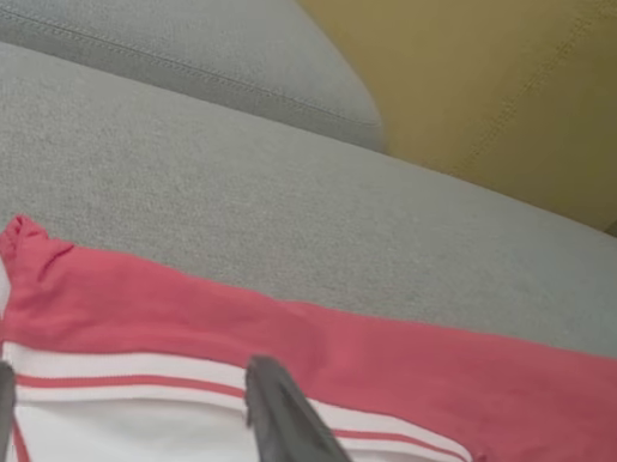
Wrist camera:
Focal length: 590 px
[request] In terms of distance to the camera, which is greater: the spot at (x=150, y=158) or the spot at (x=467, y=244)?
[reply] spot at (x=467, y=244)
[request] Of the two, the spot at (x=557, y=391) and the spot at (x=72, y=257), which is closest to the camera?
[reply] spot at (x=72, y=257)
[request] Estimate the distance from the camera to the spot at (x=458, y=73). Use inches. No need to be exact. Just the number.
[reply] 30
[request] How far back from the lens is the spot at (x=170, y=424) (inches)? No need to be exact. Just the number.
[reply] 7
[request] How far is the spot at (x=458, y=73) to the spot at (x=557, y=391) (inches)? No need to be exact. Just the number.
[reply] 21
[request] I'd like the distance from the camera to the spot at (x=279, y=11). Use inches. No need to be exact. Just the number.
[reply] 32
